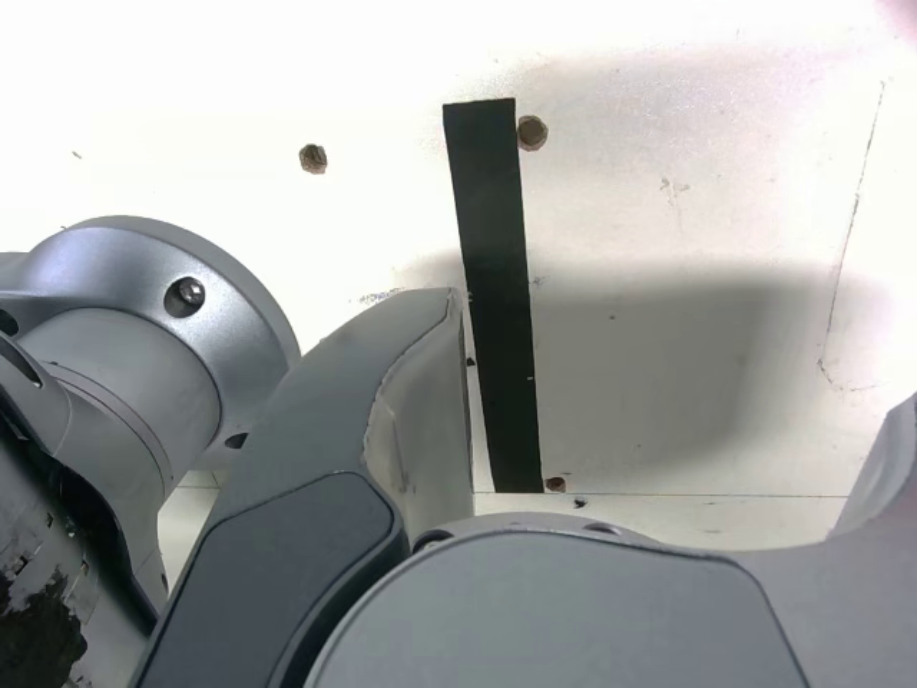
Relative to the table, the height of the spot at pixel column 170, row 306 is 17 mm.
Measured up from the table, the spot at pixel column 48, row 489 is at 85 mm.
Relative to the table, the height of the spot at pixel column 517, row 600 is 131 mm.
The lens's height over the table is 164 mm.
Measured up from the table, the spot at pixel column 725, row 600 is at 130 mm.
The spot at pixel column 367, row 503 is 117 mm above the table.
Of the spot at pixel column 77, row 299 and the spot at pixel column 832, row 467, the spot at pixel column 77, row 299 is higher.
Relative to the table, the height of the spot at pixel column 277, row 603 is 130 mm.
